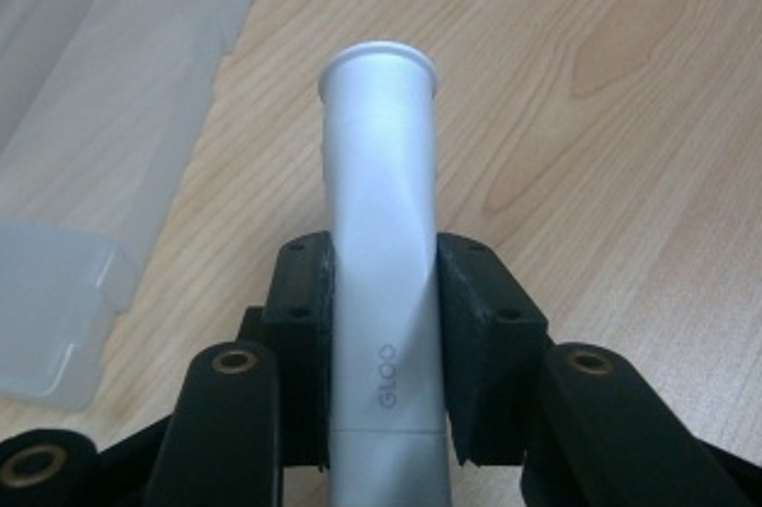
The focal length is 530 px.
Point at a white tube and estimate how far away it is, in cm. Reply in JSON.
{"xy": [387, 437], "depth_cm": 8.6}
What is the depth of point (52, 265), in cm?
13.6
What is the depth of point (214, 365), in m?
0.073
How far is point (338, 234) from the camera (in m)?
0.099
